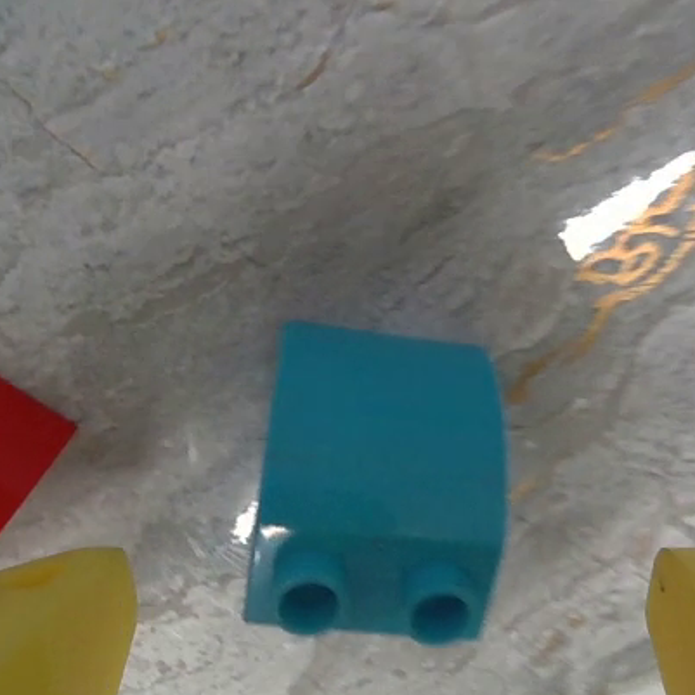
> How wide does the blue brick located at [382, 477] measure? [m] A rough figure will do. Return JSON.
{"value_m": 0.03}
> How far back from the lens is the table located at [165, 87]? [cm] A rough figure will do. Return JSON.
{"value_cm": 9}
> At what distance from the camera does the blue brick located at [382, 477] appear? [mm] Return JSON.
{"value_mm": 85}
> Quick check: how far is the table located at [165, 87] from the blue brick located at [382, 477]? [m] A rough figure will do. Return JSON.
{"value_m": 0.06}
